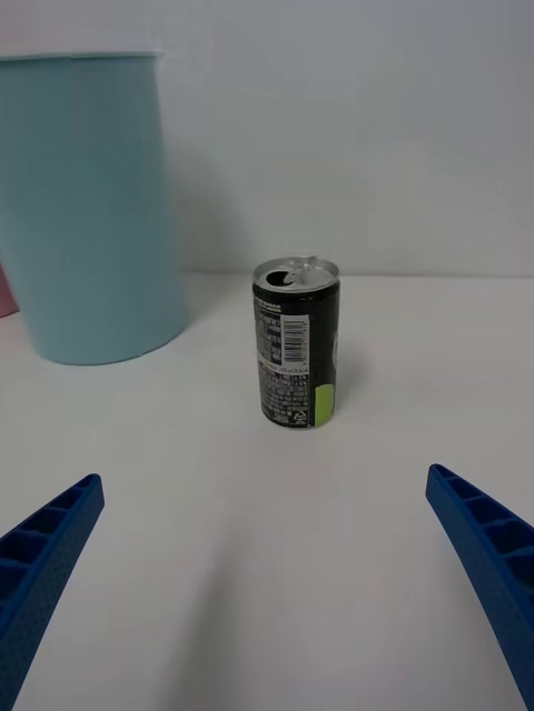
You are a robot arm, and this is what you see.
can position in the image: (294, 343)
